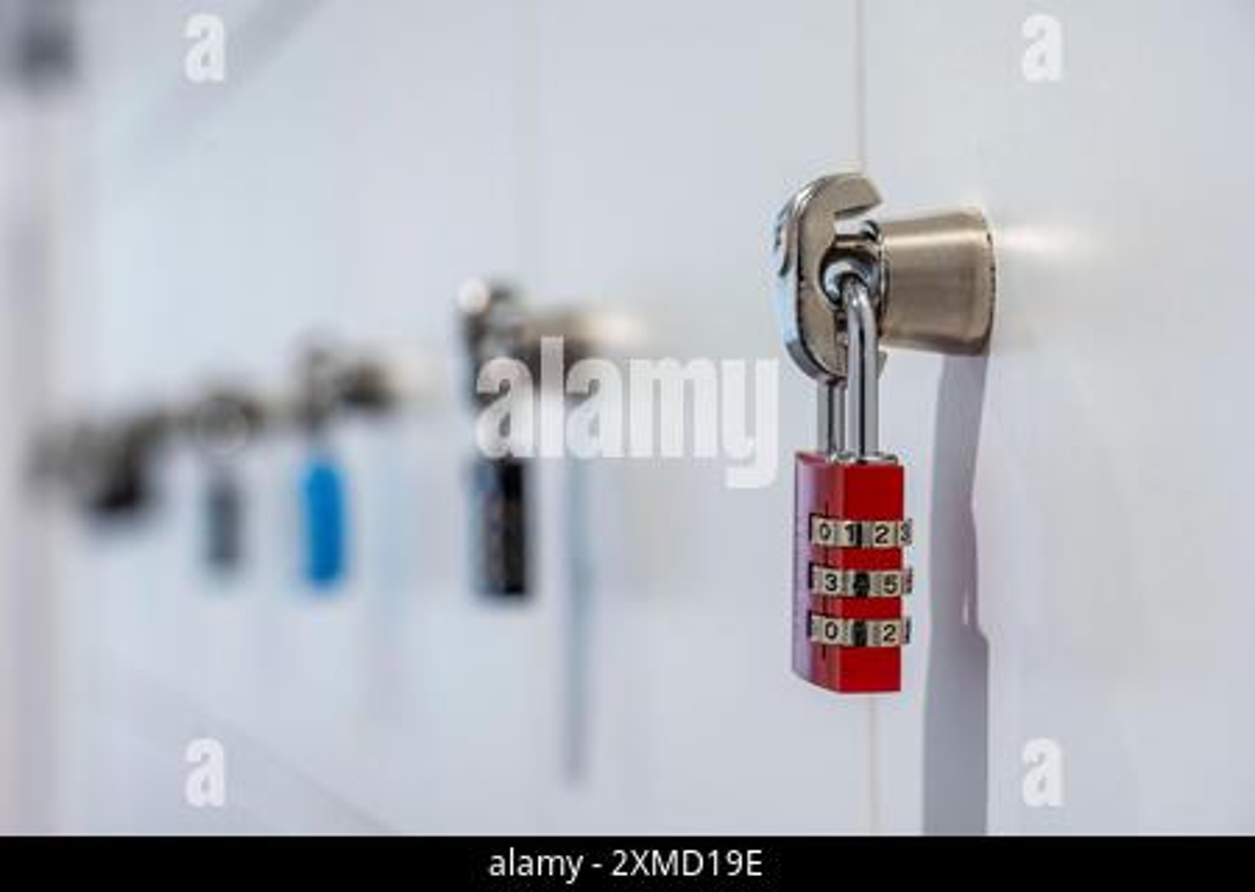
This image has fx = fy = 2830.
> Of the blue padlock at (324,522) and the red plastic casing, which one is farther from the camera?
the blue padlock
> Please compare the metal hasp at (893,271) and the black padlock at (500,525) and say which is nearer to the camera.
the metal hasp
> Measure the blue padlock at (324,522) to the metal hasp at (893,271), straight line. Report lengths in m.
0.314 m
> Which sits further from the lens, the spot at (1248,163) or the spot at (718,252)?
the spot at (718,252)
> How far is the spot at (1195,631) from where the picture was taken in m?
0.441 m
